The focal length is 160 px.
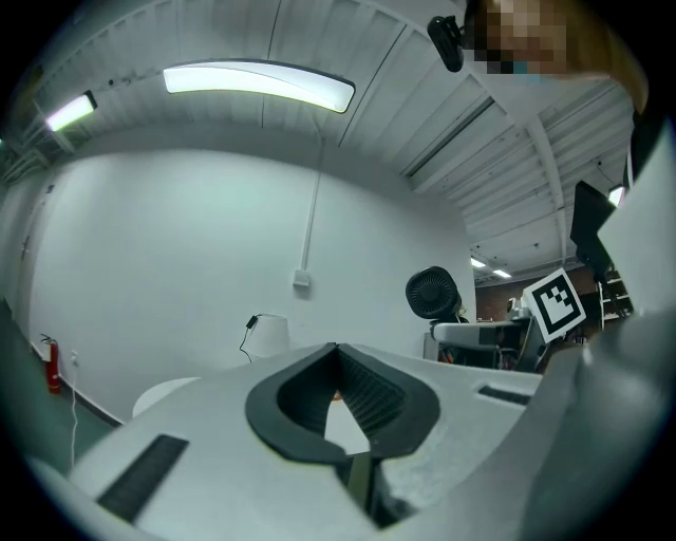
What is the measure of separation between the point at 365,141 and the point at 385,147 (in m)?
0.192

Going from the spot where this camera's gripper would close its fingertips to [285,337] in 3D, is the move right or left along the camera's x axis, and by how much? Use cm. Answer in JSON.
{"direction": "left", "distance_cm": 24.8}

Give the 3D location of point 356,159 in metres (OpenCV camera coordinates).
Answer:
(0.181, -1.040, 1.319)

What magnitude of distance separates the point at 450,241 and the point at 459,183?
72.6cm

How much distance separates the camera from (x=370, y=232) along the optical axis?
117.2cm

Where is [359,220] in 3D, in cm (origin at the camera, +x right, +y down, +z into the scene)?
(16.9, -37.1, 116.5)

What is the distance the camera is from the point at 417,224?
1.402 m

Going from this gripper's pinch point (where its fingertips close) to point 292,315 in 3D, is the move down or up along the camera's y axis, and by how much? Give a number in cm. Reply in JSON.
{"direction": "down", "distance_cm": 20.9}

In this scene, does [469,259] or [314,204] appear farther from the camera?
[469,259]

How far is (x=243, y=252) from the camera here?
844 mm

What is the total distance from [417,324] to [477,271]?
3.705 metres

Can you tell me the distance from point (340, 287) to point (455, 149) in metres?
1.529

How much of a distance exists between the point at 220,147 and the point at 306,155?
71.5 centimetres

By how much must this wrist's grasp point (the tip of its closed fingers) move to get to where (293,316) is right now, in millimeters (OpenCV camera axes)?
(-259, 216, 759)

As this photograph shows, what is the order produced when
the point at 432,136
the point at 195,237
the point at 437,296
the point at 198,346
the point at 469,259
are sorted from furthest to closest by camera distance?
the point at 469,259, the point at 432,136, the point at 195,237, the point at 198,346, the point at 437,296

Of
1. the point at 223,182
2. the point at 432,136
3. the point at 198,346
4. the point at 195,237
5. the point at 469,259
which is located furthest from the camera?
the point at 469,259

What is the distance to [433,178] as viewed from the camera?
1282mm

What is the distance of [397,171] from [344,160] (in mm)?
629

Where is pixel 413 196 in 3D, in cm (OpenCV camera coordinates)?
(79.6, -76.7, 148.4)

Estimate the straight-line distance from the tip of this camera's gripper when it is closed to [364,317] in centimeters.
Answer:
95.8

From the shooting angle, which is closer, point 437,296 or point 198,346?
point 437,296

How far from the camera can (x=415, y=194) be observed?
150.5cm

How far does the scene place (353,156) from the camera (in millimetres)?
1312

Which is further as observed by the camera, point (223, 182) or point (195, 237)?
point (223, 182)

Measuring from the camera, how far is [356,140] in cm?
121.2

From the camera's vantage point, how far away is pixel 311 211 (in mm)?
1042

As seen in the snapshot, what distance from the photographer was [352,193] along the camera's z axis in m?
1.199
